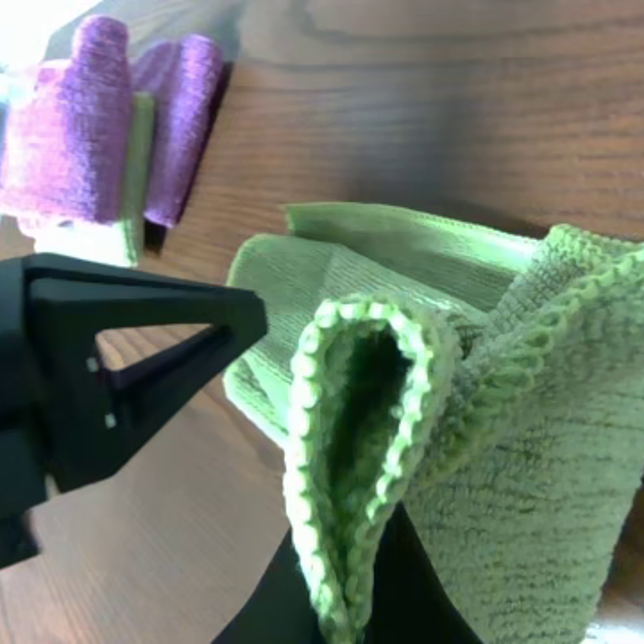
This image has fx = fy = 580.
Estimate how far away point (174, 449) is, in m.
0.345
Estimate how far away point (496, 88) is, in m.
0.226
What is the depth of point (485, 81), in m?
0.231
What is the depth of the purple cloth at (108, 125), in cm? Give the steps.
Actual span ~ 11.6 cm
Edges: (89, 220), (126, 40)
Span in pixels = sqrt((126 - 89)**2 + (220 - 40)**2) = 184 px
Distance = focal length * actual span / span in pixels = 580 * 11.6 / 184 = 36.6 cm
